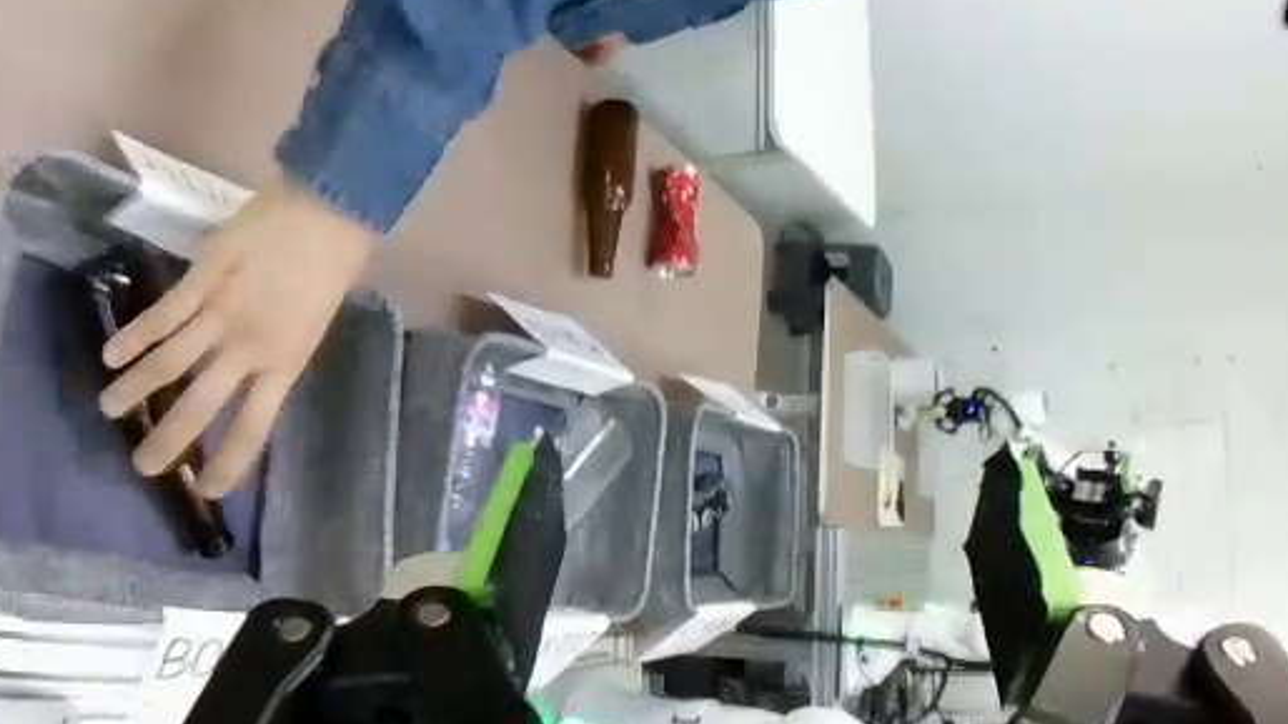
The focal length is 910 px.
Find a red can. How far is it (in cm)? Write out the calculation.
Position in the image: (672, 239)
Opposite edges: (672, 277), (676, 166)
Size in the image = √((676 − 672)² + (277 − 166)²) = 111 px
Physical size ≈ 13.2 cm
Depth = focal length × physical size ÷ size in the image = 910 × 13.2 ÷ 111 = 108.2 cm
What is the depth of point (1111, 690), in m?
0.092
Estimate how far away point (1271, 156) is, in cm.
306.4
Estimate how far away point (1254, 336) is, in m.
3.063
